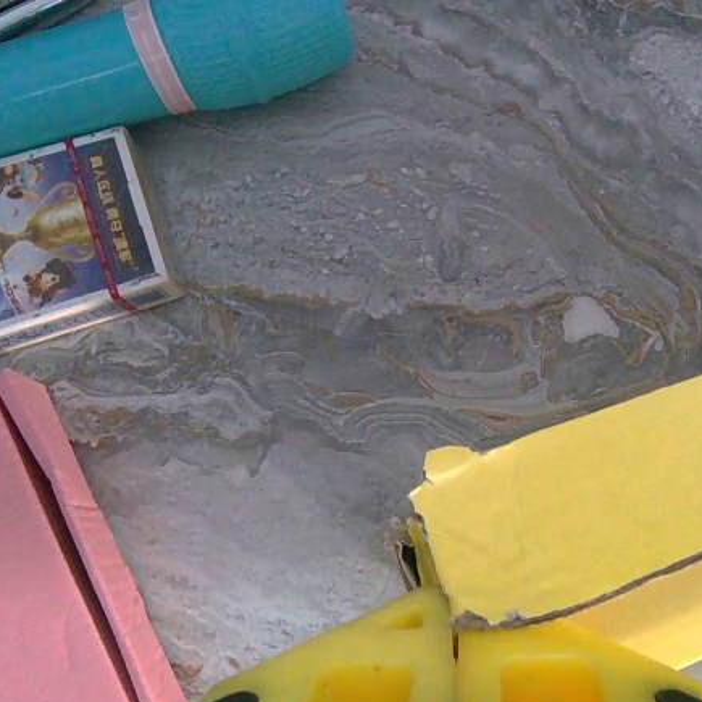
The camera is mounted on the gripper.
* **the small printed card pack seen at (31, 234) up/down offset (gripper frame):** up by 0.028 m
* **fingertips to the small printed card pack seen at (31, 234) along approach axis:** 0.141 m
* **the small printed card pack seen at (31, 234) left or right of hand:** left
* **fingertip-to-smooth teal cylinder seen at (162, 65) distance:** 0.204 m
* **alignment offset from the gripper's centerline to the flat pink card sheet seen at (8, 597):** left by 0.127 m, then down by 0.060 m
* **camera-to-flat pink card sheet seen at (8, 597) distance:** 0.180 m
